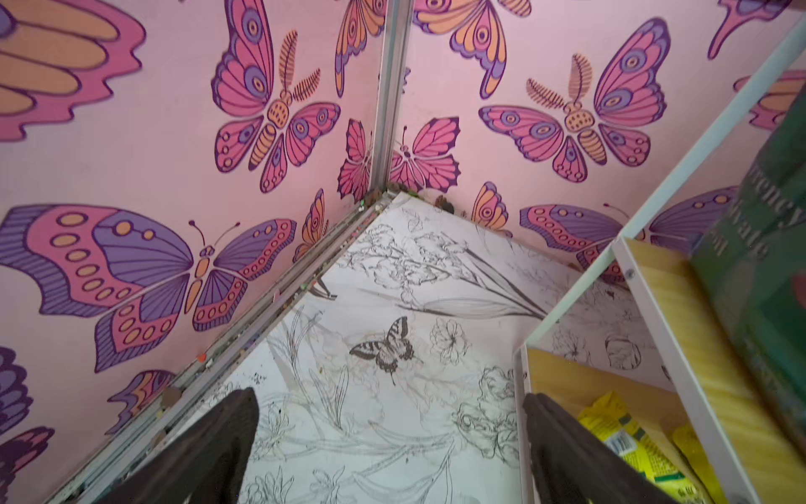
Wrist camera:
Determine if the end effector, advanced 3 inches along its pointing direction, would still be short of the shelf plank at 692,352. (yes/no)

no

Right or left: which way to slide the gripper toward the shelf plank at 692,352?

right

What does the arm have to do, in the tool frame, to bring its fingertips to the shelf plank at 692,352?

right by 6.8 inches, down by 1.3 inches and forward by 2.2 inches

